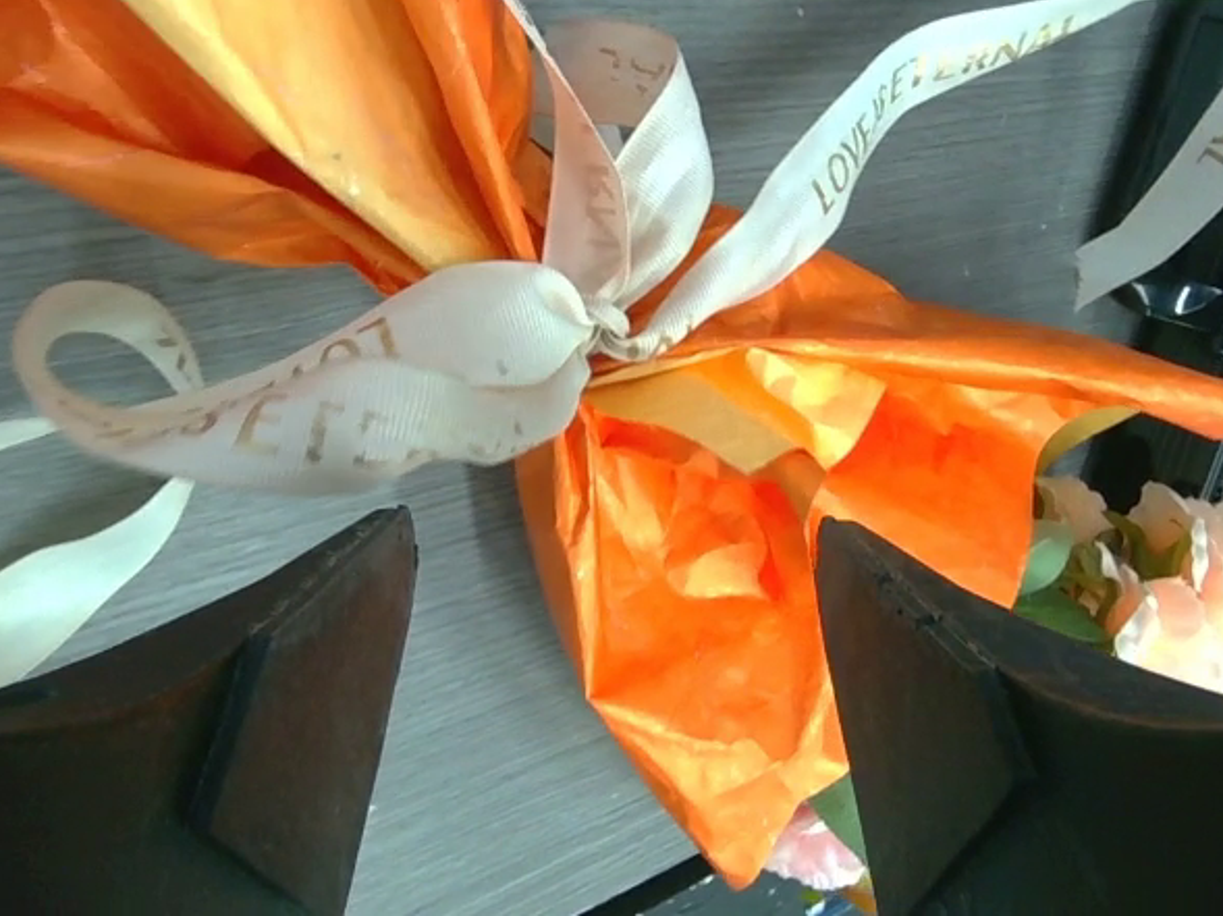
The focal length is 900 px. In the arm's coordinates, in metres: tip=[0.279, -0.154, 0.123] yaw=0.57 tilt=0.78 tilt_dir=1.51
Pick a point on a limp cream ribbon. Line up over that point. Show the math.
Limp cream ribbon: pixel (447, 381)
Spot straight below the gripper: (408, 396)
Gap right in the image: about -0.015 m (as if seen from straight overhead; perspective puts the point's pixel right of the landing spot)
Gap up in the image: about 0.021 m
Image right, in the arm's axes = (cos(yaw), sin(yaw)) = (cos(0.57), sin(0.57)) = (0.842, 0.540)
Image up, in the arm's axes = (-sin(yaw), cos(yaw)) = (-0.540, 0.842)
Move = gap right * image right + gap up * image up = -0.015 * (0.842, 0.540) + 0.021 * (-0.540, 0.842) = (-0.024, 0.010) m
Target = tip + move = (0.279, -0.154) + (-0.024, 0.010) = (0.255, -0.144) m
Length of the move = sqrt((-0.024)^2 + 0.010^2) = 0.026 m
Already lined up (within 0.02 m)? 0.026 >= 0.02, so no
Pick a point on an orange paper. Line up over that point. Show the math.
Orange paper: pixel (250, 79)
Spot straight below the gripper: (408, 396)
Gap right in the image: about -0.044 m
Gap up in the image: about 0.071 m
Image right, in the arm's axes = (cos(yaw), sin(yaw)) = (cos(0.57), sin(0.57)) = (0.842, 0.540)
Image up, in the arm's axes = (-sin(yaw), cos(yaw)) = (-0.540, 0.842)
Move = gap right * image right + gap up * image up = -0.044 * (0.842, 0.540) + 0.071 * (-0.540, 0.842) = (-0.075, 0.036) m
Target = tip + move = (0.279, -0.154) + (-0.075, 0.036) = (0.204, -0.118) m
Length of the move = sqrt((-0.075)^2 + 0.036^2) = 0.083 m
Already lined up (within 0.02 m)? 0.083 >= 0.02, so no
